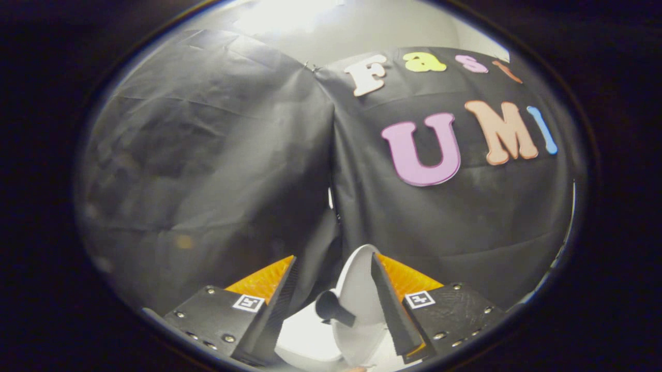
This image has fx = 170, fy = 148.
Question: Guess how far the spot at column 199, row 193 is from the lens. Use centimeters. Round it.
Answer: 31

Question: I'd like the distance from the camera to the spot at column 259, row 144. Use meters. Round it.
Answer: 0.44

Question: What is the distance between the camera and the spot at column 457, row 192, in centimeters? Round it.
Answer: 56

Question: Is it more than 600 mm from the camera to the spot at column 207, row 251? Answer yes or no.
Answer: No.

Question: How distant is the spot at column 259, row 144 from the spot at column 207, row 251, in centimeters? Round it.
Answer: 36

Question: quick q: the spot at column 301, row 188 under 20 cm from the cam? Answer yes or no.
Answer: No.

